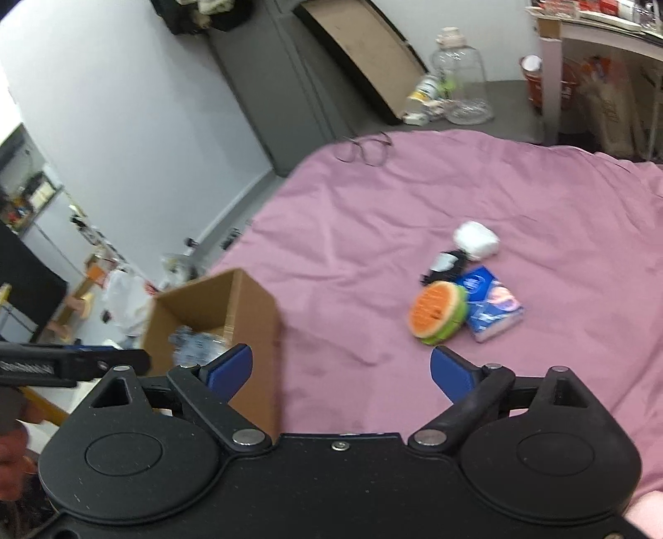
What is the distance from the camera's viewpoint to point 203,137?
4.291 feet

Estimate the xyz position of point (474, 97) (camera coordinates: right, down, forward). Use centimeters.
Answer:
(29.9, -39.2, 56.2)

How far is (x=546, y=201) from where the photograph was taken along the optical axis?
1.110ft

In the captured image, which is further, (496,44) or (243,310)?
(496,44)

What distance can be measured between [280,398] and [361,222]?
0.885 feet

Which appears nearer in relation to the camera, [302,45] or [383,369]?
[383,369]

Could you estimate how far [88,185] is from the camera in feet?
3.047

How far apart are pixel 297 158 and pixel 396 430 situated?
5.033 ft

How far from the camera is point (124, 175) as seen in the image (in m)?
1.051

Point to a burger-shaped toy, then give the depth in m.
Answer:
[436, 312], 0.268 m

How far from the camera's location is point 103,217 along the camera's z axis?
1025 millimetres

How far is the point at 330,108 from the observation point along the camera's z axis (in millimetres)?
1191

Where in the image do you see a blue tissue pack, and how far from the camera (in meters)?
(490, 309), 0.262 meters

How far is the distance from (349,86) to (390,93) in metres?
0.109

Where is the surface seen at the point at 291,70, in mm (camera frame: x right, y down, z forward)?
(-207, -867, 1108)

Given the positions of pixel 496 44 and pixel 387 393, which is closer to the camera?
pixel 387 393

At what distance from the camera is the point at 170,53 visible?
1.005 metres

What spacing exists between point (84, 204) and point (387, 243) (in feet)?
4.221

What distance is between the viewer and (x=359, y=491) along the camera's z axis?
0.043 metres
